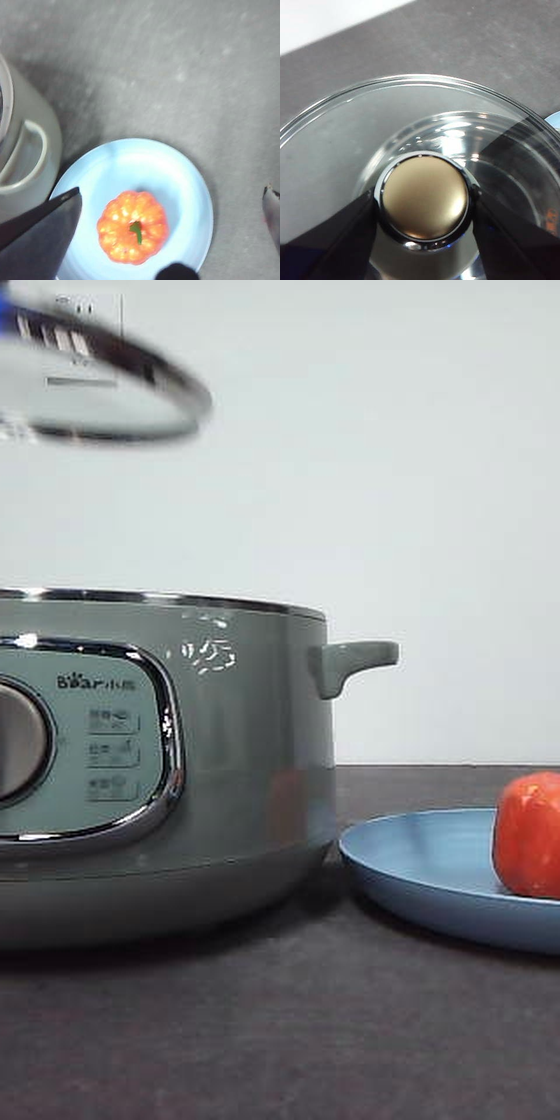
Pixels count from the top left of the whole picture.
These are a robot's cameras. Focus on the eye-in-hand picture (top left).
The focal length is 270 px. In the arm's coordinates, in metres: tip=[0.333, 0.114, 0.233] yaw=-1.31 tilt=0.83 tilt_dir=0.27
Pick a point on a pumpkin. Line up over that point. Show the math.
Pumpkin: at (134, 227)
Spot straight below the gripper: (171, 242)
Error right in the picture ~ -0.039 m
Error up in the picture ~ 0.008 m
Picture right, in the arm's axes = (cos(yaw), sin(yaw)) = (cos(-1.31), sin(-1.31)) = (0.258, -0.966)
Picture up, in the arm's axes = (-sin(yaw), cos(yaw)) = (0.966, 0.258)
Move = error right * picture right + error up * picture up = -0.039 * (0.258, -0.966) + 0.008 * (0.966, 0.258) = (-0.002, 0.040) m
Goal = tip + move = (0.333, 0.114) + (-0.002, 0.040) = (0.331, 0.154) m
Length of the move = sqrt((-0.002)**2 + 0.040**2) = 0.040 m
Lined up to begin with (within 0.02 m)? 0.040 >= 0.02, so no
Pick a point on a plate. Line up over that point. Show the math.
Plate: at (179, 179)
Spot straight below the gripper: (171, 242)
Error right in the picture ~ 0.009 m
Error up in the picture ~ 0.077 m
Picture right, in the arm's axes = (cos(yaw), sin(yaw)) = (cos(-1.31), sin(-1.31)) = (0.258, -0.966)
Picture up, in the arm's axes = (-sin(yaw), cos(yaw)) = (0.966, 0.258)
Move = error right * picture right + error up * picture up = 0.009 * (0.258, -0.966) + 0.077 * (0.966, 0.258) = (0.077, 0.011) m
Goal = tip + move = (0.333, 0.114) + (0.077, 0.011) = (0.410, 0.125) m
Length of the move = sqrt(0.077**2 + 0.011**2) = 0.078 m
Lined up to begin with (within 0.02 m)? 0.078 >= 0.02, so no
